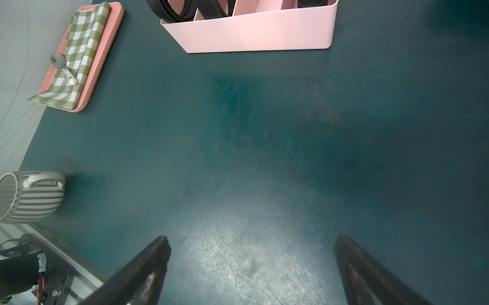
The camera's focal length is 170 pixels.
find the forward offset of the strap at (211, 10) from the fingertips along the approach axis
a: 26.1 centimeters
b: 18.5 centimeters
c: 13.1 centimeters
d: 36.8 centimeters
Answer: a
how do i move the hand so it points straight at the belt at (163, 12), left/right and up/down
a: right by 14.2 centimeters / down by 15.5 centimeters
b: left by 14.2 centimeters / up by 15.5 centimeters
c: left by 14.2 centimeters / down by 15.5 centimeters
d: right by 14.2 centimeters / up by 15.5 centimeters
Answer: b
Is it a move to the right to line the TCP up with the strap at (211, 10)?
a: No
b: Yes
Answer: a
How far ahead, along the approach direction, is the belt at (163, 12) from the gripper fingers?
a: 44.5 centimeters
b: 67.5 centimeters
c: 29.4 centimeters
Answer: c
Should the gripper go up or down in the onboard camera view so it's aimed squarely at the strap at (211, 10)?
a: down
b: up
Answer: b
